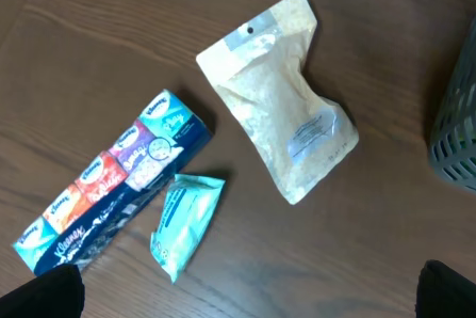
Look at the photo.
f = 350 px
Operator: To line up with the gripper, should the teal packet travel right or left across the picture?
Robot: right
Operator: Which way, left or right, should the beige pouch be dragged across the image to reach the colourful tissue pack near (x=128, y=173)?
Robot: left
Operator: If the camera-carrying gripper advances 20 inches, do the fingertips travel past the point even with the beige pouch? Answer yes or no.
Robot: yes
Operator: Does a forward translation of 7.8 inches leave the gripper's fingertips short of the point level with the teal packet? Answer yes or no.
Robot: yes
